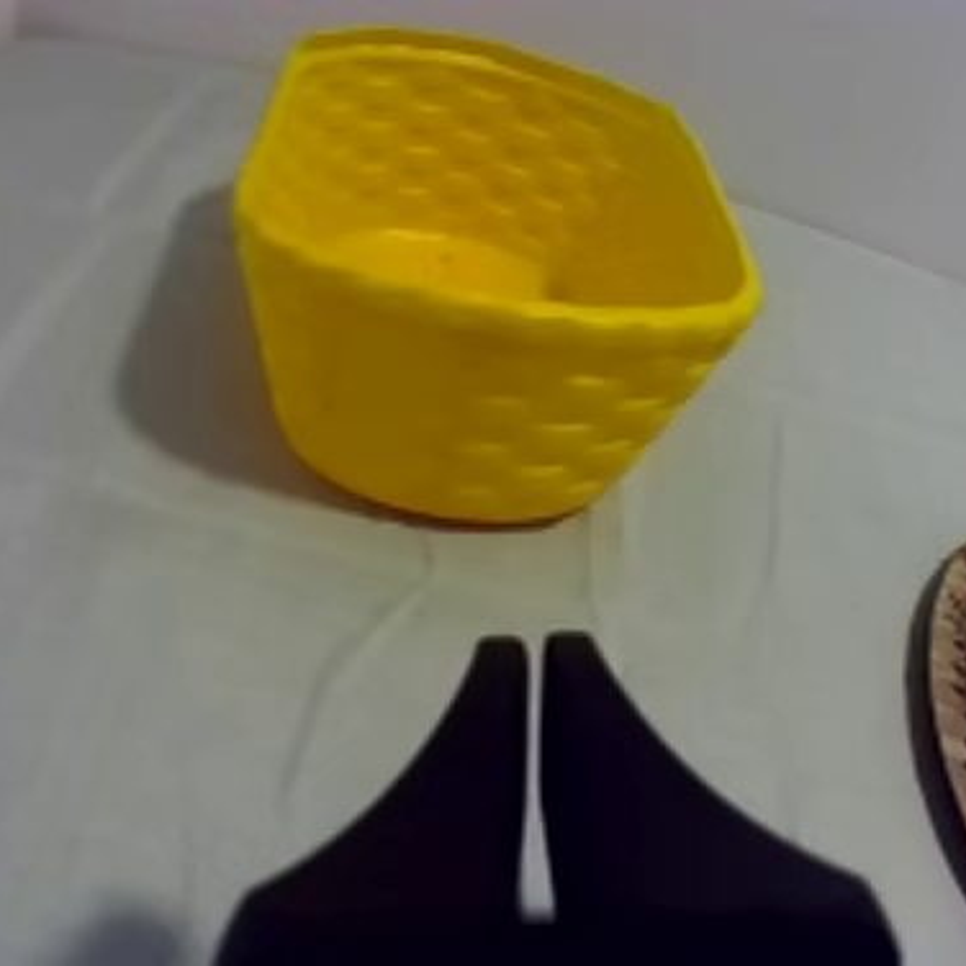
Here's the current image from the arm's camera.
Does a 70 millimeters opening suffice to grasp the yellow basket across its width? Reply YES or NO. NO
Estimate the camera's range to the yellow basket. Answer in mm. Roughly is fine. The yellow basket sits 316 millimeters from the camera.
